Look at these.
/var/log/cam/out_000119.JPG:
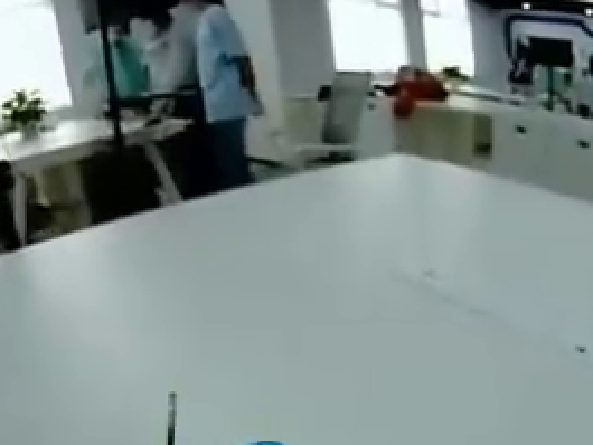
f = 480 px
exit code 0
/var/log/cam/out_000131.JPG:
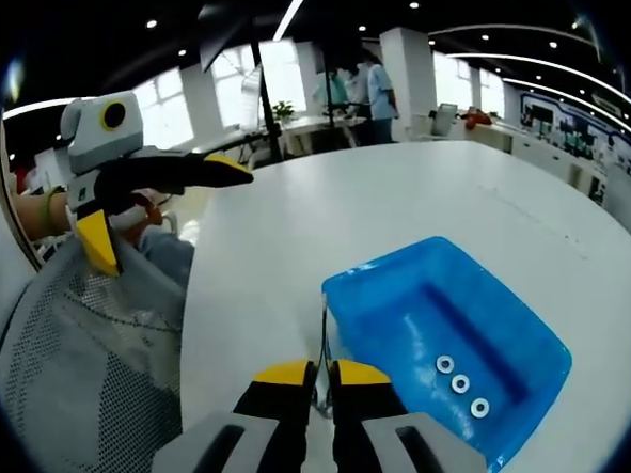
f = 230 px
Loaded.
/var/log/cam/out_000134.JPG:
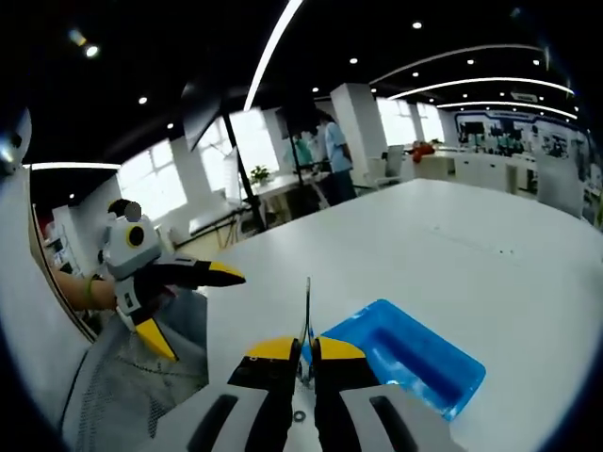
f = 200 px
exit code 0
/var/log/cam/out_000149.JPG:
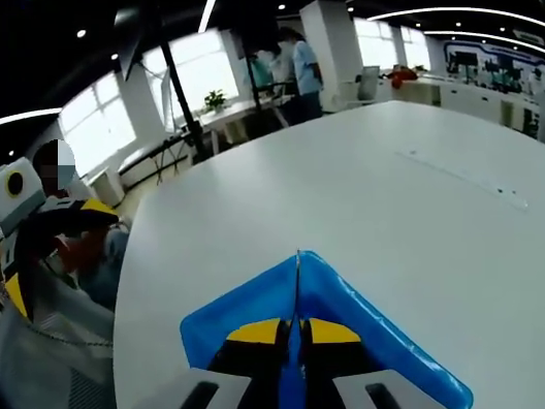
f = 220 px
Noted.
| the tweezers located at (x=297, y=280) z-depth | 6.5 inches. |
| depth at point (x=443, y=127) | 18.0 inches. |
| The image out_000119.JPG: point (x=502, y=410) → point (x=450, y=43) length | 263.9 inches. |
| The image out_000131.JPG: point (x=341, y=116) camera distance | 79.2 inches. |
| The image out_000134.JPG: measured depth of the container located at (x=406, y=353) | 7.5 inches. |
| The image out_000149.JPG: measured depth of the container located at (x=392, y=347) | 3.6 inches. |
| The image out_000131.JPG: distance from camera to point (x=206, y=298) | 9.2 inches. |
